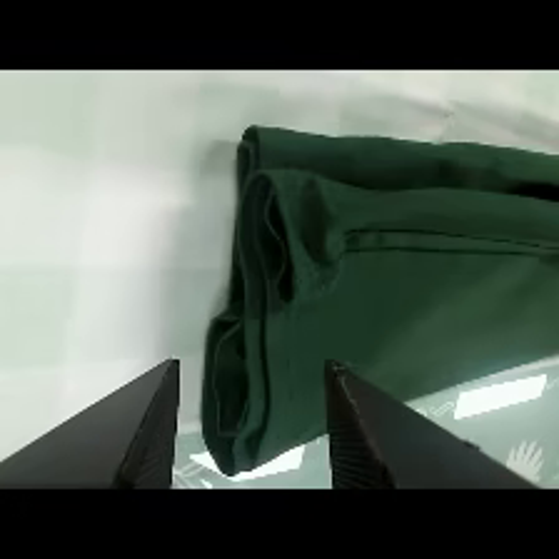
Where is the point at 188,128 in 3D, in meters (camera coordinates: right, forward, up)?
(-0.028, 0.233, 0.063)

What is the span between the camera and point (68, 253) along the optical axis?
21.7cm

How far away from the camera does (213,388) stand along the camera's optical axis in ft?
0.882

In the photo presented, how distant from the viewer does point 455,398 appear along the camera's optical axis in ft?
1.384

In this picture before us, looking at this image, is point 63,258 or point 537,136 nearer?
point 63,258

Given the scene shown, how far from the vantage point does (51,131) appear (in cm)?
20.1

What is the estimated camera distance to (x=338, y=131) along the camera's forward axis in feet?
0.927

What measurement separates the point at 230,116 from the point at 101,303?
9.1 cm

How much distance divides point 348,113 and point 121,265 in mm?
131

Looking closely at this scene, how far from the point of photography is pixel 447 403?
0.418m

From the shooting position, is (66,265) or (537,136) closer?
(66,265)

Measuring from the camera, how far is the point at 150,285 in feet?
0.795

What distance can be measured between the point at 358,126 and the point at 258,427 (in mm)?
150

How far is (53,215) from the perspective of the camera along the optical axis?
0.210 m

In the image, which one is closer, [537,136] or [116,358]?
[116,358]

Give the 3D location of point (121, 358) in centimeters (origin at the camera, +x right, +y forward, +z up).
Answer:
(-5.6, 24.3, -2.8)

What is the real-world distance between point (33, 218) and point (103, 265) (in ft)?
0.106

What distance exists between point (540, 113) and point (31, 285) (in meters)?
0.333

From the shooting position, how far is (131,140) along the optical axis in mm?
220

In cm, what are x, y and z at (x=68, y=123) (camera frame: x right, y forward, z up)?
(-6.5, 20.4, 5.6)

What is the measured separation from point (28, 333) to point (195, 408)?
89mm
